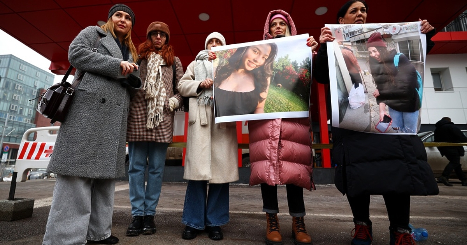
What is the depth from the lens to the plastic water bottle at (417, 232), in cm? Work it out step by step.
Opposite edges: (410, 233), (428, 233)
Real size across the view ≈ 12.7 cm
Size in pixels = 428 - 410 = 18 px
Focal length ≈ 220 px
Distance = focal length * real size / size in pixels = 220 * 12.7 / 18 = 155.2 cm
